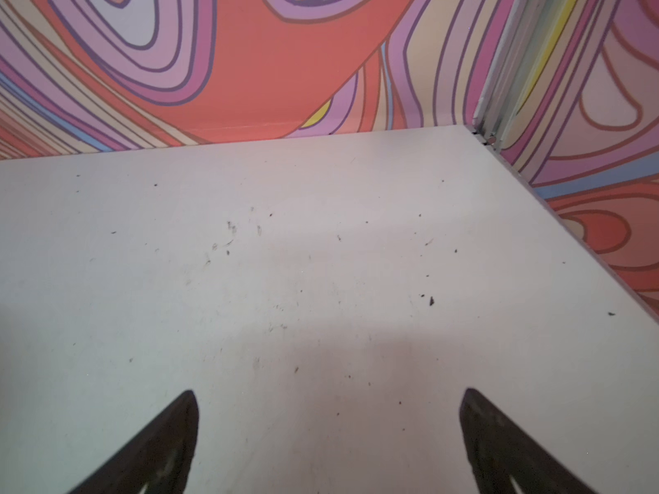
**Question:** Which one's further back, the spot at column 525, row 19 or the spot at column 150, row 443?
**Answer:** spot at column 525, row 19

**Question:** Along the viewing direction, how far away is the spot at column 634, row 379? Answer in cm. Roughly is fine. Just the number.
**Answer:** 17

**Question:** Which is at less depth: the spot at column 531, row 446 or the spot at column 490, row 255?
**Answer:** spot at column 531, row 446

**Question:** Is the spot at column 570, row 258 set back farther from the camera than the spot at column 104, row 467? Write 1 for yes and 0 for no.
**Answer:** 1

**Question:** Tell me how far it is between the spot at column 104, row 467 and the spot at column 150, row 443. Answer in cm. Roughly is fine. Just the number.
**Answer:** 1

**Question:** Let me check the distance from the spot at column 490, row 255 to the spot at column 634, row 379. Answer in cm. Roughly is fine. Just the number.
**Answer:** 11

